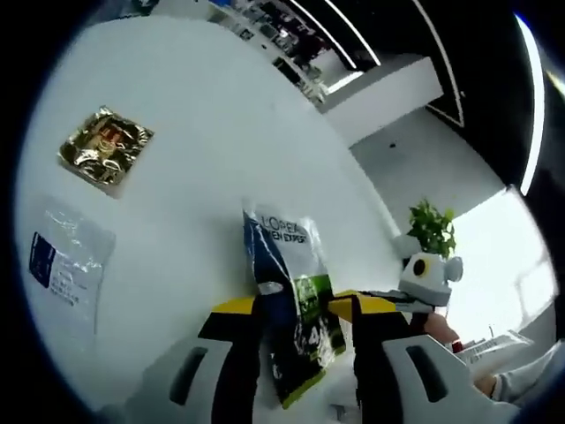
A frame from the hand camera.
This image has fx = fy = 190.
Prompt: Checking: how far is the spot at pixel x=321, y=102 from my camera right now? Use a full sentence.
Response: From the viewpoint of this photo, the spot at pixel x=321, y=102 is 195.2 centimetres away.

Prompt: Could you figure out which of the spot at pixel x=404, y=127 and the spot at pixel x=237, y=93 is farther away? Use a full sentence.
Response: For the spot at pixel x=404, y=127 versus the spot at pixel x=237, y=93, the deeper object is the spot at pixel x=404, y=127.

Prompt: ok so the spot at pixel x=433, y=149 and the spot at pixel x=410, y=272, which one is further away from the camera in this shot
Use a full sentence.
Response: Of the spot at pixel x=433, y=149 and the spot at pixel x=410, y=272, the camera is farther from the spot at pixel x=433, y=149.

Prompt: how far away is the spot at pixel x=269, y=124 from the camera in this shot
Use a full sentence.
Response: As far as I can tell, the spot at pixel x=269, y=124 is 28.5 centimetres from the camera.

